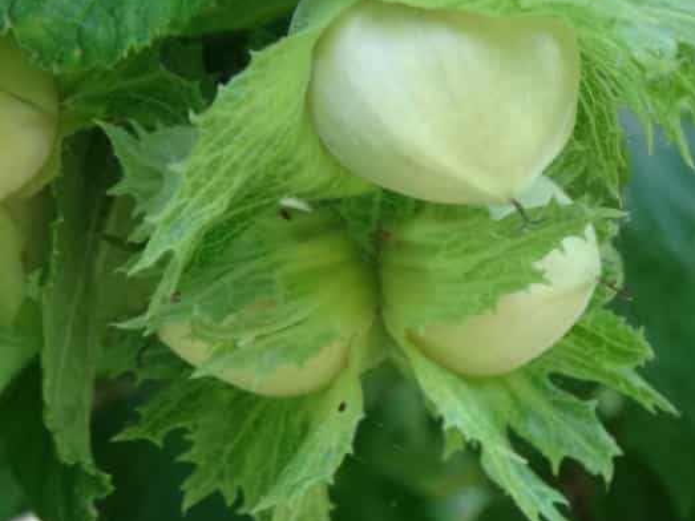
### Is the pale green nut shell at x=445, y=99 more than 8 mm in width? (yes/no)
Yes

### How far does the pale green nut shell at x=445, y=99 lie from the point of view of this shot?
167 mm

